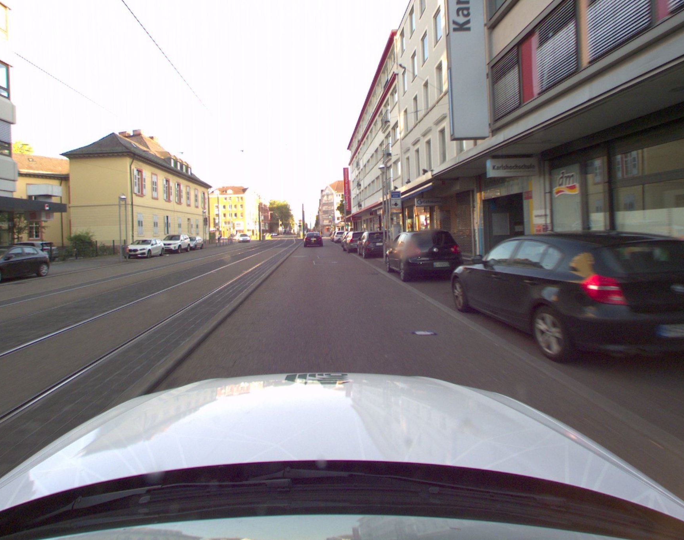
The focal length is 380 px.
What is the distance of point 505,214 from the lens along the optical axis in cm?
1511

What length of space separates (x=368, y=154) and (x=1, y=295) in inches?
1532

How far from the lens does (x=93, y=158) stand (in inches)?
1235

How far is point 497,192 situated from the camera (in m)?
13.9

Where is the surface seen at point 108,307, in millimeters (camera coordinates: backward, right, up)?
(-7665, -4840, -758)

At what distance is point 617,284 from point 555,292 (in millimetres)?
554

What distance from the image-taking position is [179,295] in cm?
898

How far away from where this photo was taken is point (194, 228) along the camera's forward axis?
50.3 metres

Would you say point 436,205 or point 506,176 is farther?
point 436,205

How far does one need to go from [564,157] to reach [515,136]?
1.99 metres

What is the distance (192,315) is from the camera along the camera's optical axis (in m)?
6.74

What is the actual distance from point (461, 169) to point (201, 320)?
1076 cm

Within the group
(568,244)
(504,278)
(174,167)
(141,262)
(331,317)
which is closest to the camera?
(568,244)

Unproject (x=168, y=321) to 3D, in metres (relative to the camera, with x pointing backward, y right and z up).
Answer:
(-6.33, -2.93, -0.84)

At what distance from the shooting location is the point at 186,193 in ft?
154

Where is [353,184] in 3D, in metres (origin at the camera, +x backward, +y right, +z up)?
(-63.75, 1.72, 14.32)

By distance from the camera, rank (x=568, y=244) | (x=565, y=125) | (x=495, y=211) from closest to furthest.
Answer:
(x=568, y=244), (x=565, y=125), (x=495, y=211)

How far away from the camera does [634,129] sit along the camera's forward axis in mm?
7805

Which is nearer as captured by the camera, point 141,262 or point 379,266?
point 379,266

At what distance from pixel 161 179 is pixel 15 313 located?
36.0m

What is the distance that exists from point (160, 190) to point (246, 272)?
3034 centimetres

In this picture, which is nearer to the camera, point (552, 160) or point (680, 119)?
point (680, 119)

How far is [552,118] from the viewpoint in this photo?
777cm
